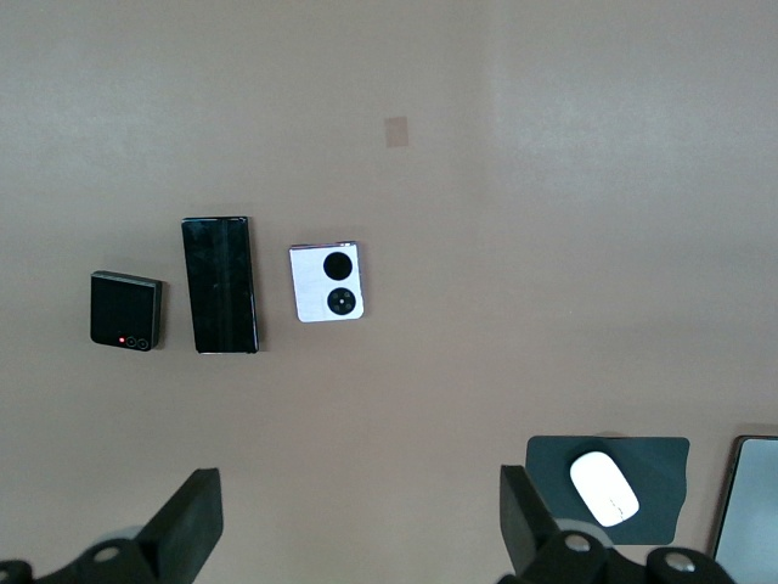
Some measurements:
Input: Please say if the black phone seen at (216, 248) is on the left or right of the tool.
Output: Confirmed: left.
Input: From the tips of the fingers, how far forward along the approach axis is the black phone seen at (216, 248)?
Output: That'd be 14.3 inches.
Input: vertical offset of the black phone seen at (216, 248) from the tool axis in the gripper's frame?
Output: The gripper should go 3.3 inches up.
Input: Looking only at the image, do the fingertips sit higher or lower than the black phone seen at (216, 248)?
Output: In the image, the fingertips appear lower than the black phone seen at (216, 248).
